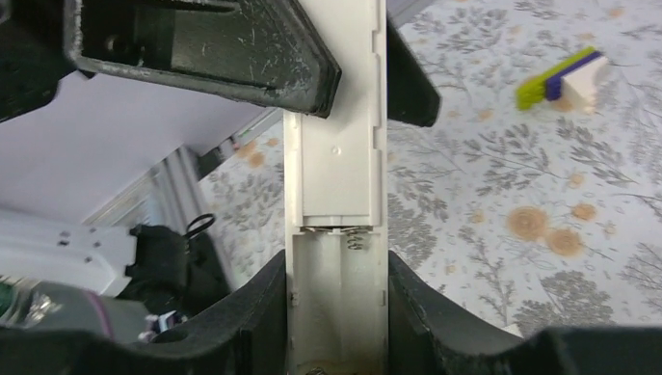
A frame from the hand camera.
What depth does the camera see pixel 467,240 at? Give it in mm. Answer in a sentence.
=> It's about 455 millimeters away.
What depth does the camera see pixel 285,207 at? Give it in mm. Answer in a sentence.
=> It's about 120 millimeters away.
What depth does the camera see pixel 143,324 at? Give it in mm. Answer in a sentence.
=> It's about 594 millimeters away.
